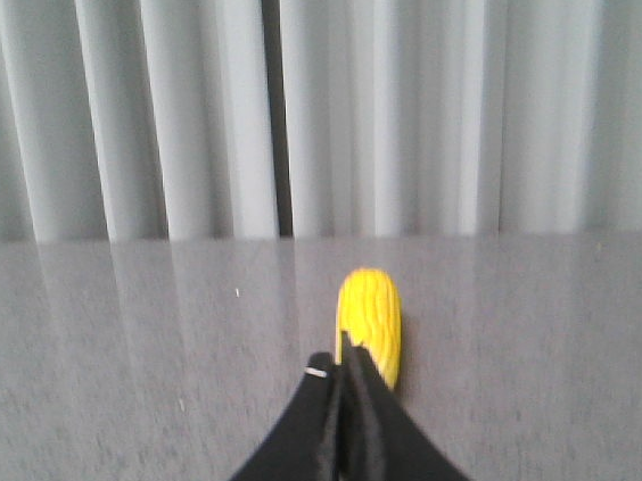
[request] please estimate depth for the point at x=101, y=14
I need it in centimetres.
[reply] 71.9 centimetres
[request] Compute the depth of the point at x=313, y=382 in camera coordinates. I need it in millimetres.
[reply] 97 millimetres
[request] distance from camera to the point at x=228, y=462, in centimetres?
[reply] 32.4 centimetres
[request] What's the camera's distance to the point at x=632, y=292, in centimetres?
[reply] 53.5 centimetres
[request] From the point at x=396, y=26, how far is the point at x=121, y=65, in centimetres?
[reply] 36.2 centimetres
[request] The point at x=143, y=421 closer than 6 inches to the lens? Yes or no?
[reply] No
